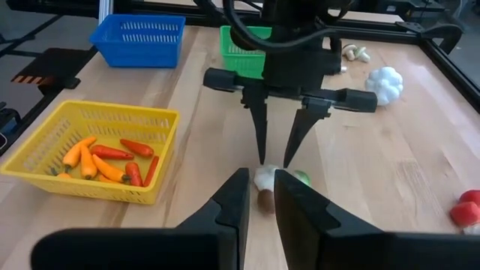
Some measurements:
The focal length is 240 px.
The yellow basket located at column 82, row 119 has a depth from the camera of thirty-one centimetres.
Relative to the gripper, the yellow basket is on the left.
